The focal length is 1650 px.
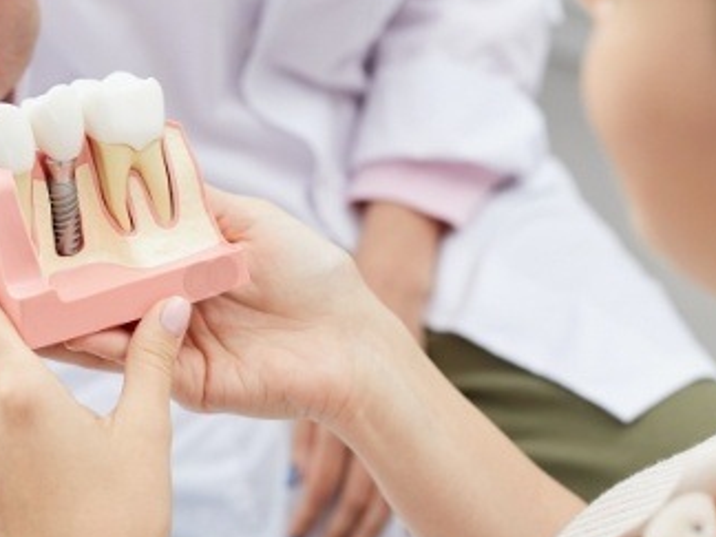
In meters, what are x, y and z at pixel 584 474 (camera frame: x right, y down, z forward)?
(0.15, 0.14, 1.09)

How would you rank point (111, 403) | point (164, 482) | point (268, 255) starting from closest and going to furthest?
point (164, 482), point (268, 255), point (111, 403)

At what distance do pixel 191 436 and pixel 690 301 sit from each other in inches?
35.5

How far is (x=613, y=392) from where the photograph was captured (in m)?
1.11

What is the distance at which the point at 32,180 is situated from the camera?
0.77 meters

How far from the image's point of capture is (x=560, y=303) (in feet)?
3.77

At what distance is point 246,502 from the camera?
108cm

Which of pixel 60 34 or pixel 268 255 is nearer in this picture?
pixel 268 255

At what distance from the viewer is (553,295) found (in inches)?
45.5

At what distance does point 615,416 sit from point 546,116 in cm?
100

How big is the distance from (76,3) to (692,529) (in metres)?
0.61

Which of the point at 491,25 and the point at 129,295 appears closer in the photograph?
the point at 129,295

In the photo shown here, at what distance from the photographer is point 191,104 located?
1.14 metres

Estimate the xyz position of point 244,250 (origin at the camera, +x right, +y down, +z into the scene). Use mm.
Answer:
(-55, -9, 804)

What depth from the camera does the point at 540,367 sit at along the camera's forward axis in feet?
3.66

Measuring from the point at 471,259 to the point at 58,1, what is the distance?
0.33 metres

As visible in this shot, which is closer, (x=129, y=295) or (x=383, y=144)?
(x=129, y=295)

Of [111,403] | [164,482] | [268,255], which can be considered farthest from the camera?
[111,403]

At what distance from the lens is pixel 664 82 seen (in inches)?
18.4

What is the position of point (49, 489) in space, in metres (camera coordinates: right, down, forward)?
(-0.12, 0.09, 0.66)

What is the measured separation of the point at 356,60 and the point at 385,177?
10 cm

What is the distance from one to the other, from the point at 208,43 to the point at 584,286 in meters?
0.32

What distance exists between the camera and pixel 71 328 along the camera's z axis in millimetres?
750
